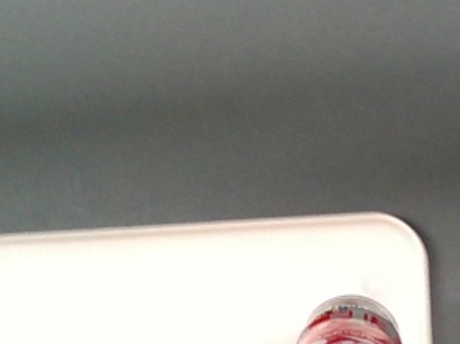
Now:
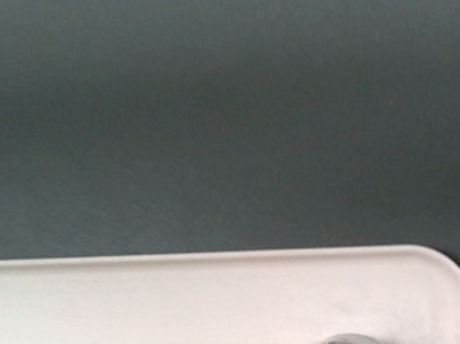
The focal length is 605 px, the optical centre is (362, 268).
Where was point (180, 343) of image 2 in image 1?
[205, 292]
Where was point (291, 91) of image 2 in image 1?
[285, 99]
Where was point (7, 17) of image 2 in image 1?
[62, 43]
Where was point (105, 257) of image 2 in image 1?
[145, 228]
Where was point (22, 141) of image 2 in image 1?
[78, 139]
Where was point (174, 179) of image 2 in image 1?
[197, 167]
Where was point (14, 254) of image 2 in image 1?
[75, 227]
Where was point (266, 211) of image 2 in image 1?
[268, 191]
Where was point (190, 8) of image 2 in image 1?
[205, 34]
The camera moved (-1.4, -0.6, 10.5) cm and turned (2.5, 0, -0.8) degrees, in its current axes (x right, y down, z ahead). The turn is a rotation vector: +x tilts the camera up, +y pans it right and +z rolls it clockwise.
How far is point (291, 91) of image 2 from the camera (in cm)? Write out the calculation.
Same point in image 1: (285, 99)
Lens distortion: small
Corrected for the turn = (285, 99) rotated by (-2.5, 0, 0.8) degrees = (288, 126)
Disparity in y = 126 - 91 = 35 px
Pixels from centre = 126 - 268 = -142 px
Depth = (focal length × move down - pixels from centre × move ahead) / disparity = (605 × (-0.6) - (-142) × 10.5) / 35 = (-363 - (-1491)) / 35 = 1128 / 35 = 32.2 cm
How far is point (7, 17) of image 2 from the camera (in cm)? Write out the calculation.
Same point in image 1: (62, 43)
Lens distortion: too large to triangulate
Depth ≈ 34.5 cm
